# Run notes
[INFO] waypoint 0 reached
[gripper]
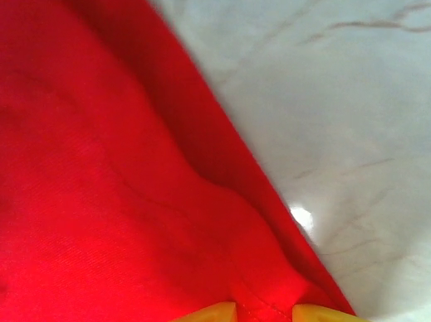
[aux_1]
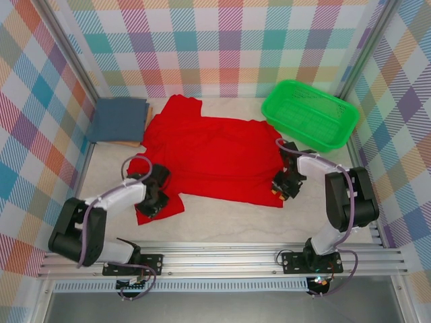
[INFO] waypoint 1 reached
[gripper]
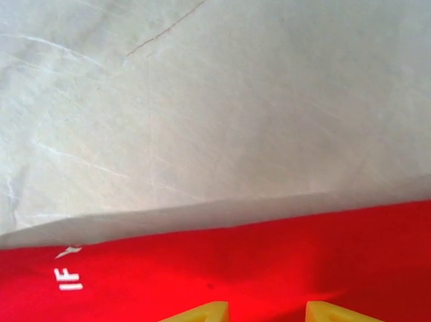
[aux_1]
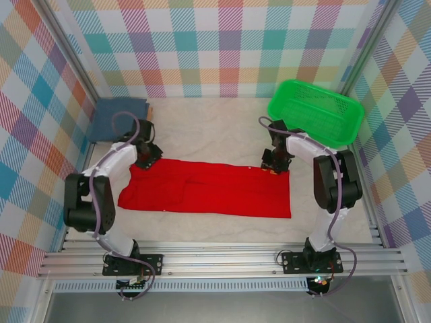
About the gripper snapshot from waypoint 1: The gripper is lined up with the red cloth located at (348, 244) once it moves 2.4 centimeters to the right and 1.7 centimeters up.
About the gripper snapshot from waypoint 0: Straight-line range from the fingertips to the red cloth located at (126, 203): 5.0 centimeters.
